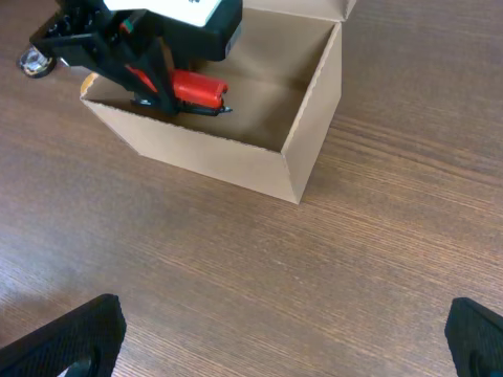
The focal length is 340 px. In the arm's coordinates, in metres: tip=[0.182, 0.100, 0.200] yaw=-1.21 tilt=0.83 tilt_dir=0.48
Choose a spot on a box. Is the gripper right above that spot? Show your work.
Box: at (271, 64)
Where the gripper would land: (321, 323)
Gap right in the image ≈ -0.042 m
Gap up in the image ≈ 0.259 m
Image right, in the arm's axes = (cos(yaw), sin(yaw)) = (cos(-1.21), sin(-1.21)) = (0.353, -0.936)
Image up, in the arm's axes = (-sin(yaw), cos(yaw)) = (0.936, 0.353)
Move = gap right * image right + gap up * image up = -0.042 * (0.353, -0.936) + 0.259 * (0.936, 0.353) = (0.228, 0.131) m
Target = tip + move = (0.182, 0.100) + (0.228, 0.131) = (0.410, 0.231) m
Length of the move = sqrt(0.228^2 + 0.131^2) = 0.263 m
Lined up (within 0.02 m)? 0.263 >= 0.02, so no
